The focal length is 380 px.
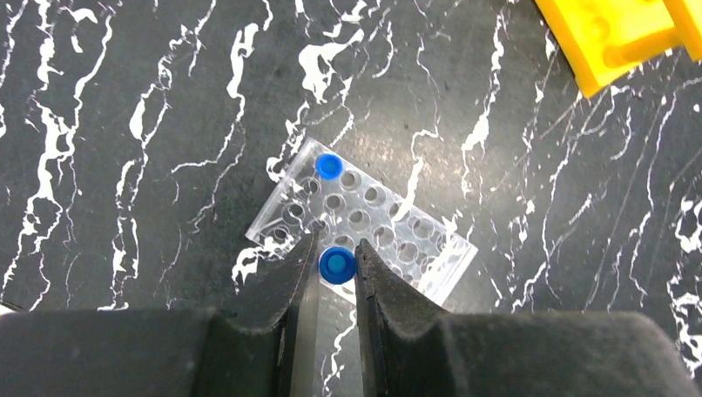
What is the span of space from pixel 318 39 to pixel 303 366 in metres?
0.235

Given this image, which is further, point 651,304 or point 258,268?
point 651,304

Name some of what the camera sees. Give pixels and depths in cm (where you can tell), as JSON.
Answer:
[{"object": "clear well plate", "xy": [364, 218]}, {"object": "blue-capped vial", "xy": [337, 264], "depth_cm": 13.8}]

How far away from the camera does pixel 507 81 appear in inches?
10.81

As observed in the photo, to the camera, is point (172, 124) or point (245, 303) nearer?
point (245, 303)

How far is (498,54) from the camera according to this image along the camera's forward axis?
27.3 centimetres

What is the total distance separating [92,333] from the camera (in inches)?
1.27

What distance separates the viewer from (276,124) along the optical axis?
26.5 cm

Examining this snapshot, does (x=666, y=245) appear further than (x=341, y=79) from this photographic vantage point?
Yes

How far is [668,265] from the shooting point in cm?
29.5

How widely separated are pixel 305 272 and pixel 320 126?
0.576ft

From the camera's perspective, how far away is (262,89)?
262 millimetres

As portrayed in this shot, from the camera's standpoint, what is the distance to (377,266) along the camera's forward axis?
0.112 meters

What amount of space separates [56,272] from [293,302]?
268 millimetres

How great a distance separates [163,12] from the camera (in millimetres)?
253

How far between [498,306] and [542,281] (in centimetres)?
3.8

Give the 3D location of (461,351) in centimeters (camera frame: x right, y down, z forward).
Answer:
(0.9, 1.3, 3.2)

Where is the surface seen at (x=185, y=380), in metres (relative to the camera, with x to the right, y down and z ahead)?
(-0.014, 0.015, 0.030)
